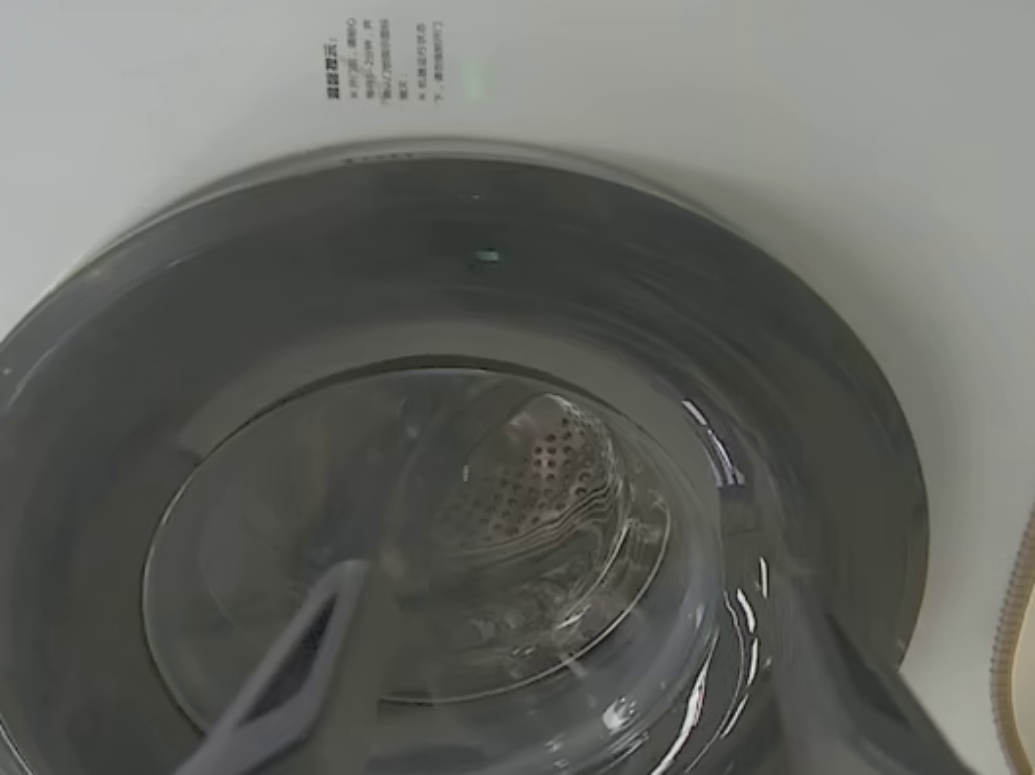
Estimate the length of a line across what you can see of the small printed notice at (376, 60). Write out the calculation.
Actual size ≈ 4.6 cm
Edges: (323, 60), (447, 60)
Size in pixels = 447 - 323 = 124 px
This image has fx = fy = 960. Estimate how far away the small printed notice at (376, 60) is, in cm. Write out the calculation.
Depth = focal length · actual size / size in pixels = 960 · 4.6 / 124 = 35.6 cm
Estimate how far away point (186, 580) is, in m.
0.460
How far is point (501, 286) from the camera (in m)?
0.365
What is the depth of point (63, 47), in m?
0.342
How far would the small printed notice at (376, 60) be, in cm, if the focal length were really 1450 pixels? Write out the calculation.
Depth = focal length · actual size / size in pixels = 1450 · 4.6 / 124 = 53.8 cm
